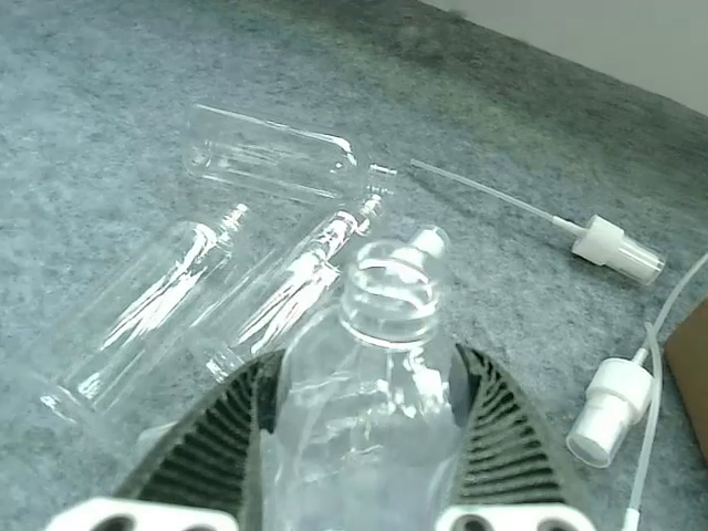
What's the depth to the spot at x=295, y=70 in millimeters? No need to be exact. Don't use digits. Three hundred seventy-five millimetres.
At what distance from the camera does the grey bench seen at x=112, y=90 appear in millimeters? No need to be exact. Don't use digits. Three hundred thirty-five millimetres.
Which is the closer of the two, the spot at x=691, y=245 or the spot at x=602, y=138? The spot at x=691, y=245.
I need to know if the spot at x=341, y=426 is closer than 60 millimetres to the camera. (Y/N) N.
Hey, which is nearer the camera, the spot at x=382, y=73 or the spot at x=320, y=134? The spot at x=320, y=134.
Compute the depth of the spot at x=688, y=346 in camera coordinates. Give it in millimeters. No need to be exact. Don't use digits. Two hundred twenty millimetres.
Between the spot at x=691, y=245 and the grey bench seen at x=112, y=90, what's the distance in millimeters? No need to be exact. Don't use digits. Three hundred seventy-eight millimetres.
